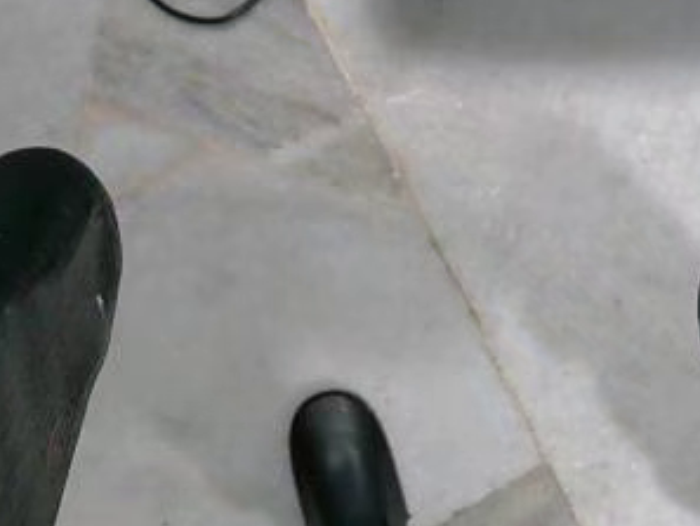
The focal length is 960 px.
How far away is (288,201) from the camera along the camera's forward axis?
0.660m

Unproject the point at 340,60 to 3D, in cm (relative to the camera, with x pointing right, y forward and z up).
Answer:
(-0.7, 66.1, 14.1)

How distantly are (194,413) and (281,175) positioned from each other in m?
0.171

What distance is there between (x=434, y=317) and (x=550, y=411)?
0.101 metres

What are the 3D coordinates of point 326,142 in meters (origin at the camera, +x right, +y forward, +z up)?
(-0.017, 0.661, 0.084)

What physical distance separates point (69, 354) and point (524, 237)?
0.594 m

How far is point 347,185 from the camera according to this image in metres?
0.661

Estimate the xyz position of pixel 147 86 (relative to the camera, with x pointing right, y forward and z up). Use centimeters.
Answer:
(-14.1, 65.9, 12.3)

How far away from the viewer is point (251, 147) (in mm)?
660

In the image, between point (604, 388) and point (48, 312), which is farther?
point (604, 388)

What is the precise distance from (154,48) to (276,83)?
8.9 cm

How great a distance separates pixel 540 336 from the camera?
0.663 m

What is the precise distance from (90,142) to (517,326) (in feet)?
1.046

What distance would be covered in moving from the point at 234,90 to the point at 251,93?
0.45 inches

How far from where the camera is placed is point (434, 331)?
0.661 metres

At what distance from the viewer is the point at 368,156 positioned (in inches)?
26.03

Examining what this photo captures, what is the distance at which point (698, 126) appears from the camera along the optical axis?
0.667 m

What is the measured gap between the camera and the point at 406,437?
661 millimetres

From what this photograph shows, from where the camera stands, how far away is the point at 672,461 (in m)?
0.663

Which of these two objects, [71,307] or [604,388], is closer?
[71,307]
